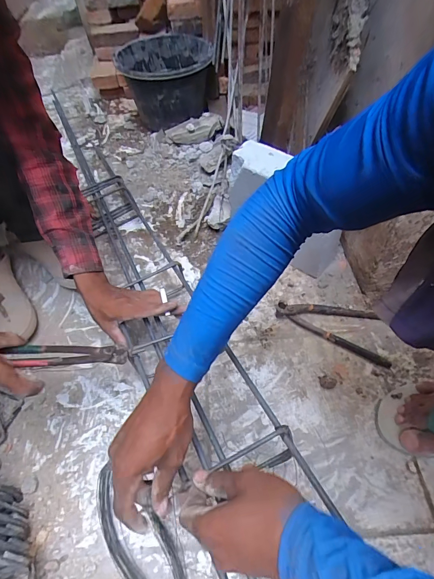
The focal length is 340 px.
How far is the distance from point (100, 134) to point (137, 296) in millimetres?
765

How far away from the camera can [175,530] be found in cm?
47.7

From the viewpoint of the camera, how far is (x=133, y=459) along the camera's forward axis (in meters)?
0.34

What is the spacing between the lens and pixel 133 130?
43.48 inches

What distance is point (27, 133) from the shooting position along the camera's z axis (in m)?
0.52

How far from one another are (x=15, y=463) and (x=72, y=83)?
1.36m

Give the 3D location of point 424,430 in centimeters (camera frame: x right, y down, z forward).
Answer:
(30.2, 20.6, 50.3)

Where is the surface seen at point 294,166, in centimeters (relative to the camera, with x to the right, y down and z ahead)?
(7.7, -12.2, 34.4)

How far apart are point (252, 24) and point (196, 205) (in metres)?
0.56

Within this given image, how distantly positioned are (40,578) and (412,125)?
644 mm

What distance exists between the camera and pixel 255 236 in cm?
35.1

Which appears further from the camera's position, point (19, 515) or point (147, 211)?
point (147, 211)

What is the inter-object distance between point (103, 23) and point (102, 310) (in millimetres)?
1235

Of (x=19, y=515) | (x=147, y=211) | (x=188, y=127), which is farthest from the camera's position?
(x=188, y=127)

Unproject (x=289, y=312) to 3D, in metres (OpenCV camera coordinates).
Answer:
(0.138, 0.043, 0.658)

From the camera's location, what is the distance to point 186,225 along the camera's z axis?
2.765 feet

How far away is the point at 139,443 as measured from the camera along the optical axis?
343mm

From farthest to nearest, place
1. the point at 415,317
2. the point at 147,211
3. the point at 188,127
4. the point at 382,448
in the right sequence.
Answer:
1. the point at 188,127
2. the point at 147,211
3. the point at 382,448
4. the point at 415,317

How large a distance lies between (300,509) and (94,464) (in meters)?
0.39

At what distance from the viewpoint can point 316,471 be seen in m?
0.51

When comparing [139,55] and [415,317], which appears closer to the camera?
[415,317]

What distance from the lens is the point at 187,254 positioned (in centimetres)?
77.8

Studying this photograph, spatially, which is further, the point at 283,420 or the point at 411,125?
the point at 283,420
